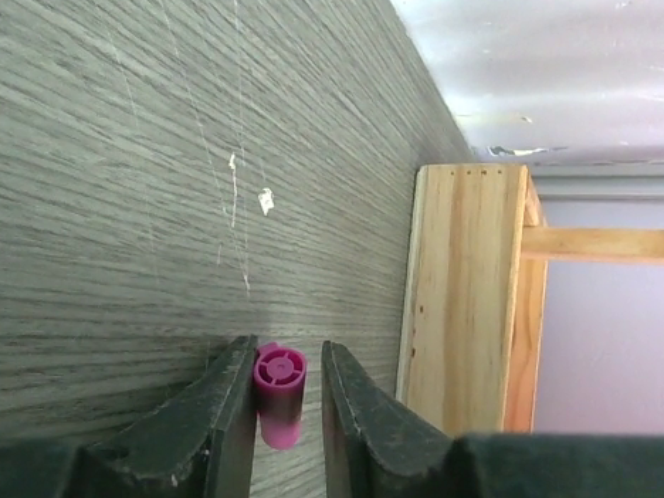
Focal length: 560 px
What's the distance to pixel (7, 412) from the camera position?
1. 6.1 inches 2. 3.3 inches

2.

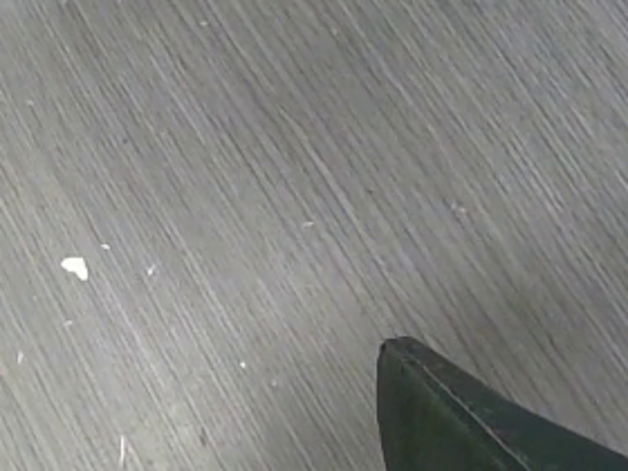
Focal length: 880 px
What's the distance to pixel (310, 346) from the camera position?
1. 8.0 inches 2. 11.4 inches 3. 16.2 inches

2.

